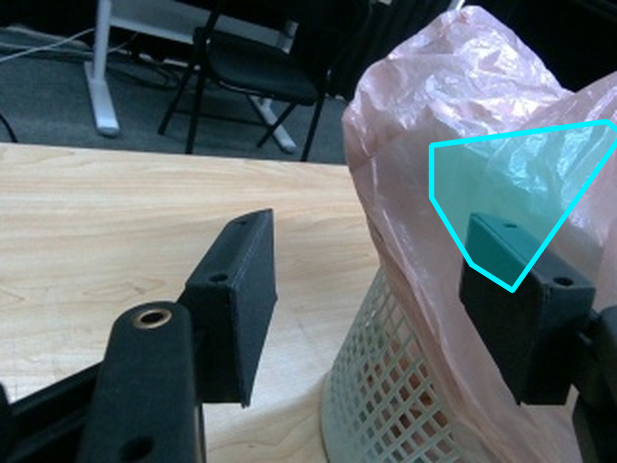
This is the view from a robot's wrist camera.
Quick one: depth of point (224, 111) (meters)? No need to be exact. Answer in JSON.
{"estimate_m": 2.0}
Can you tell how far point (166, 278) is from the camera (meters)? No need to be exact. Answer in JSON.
{"estimate_m": 0.4}
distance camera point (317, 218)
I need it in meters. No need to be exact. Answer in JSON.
{"estimate_m": 0.5}
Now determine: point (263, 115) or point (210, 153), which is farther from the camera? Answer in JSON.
{"estimate": "point (263, 115)"}
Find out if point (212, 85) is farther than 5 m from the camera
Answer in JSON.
{"estimate": false}
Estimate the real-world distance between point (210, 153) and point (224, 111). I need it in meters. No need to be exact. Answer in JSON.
{"estimate_m": 0.4}
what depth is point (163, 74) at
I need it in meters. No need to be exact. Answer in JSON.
{"estimate_m": 2.1}
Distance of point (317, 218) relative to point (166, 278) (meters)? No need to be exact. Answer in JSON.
{"estimate_m": 0.2}
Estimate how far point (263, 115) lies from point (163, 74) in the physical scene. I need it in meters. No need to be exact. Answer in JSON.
{"estimate_m": 0.5}
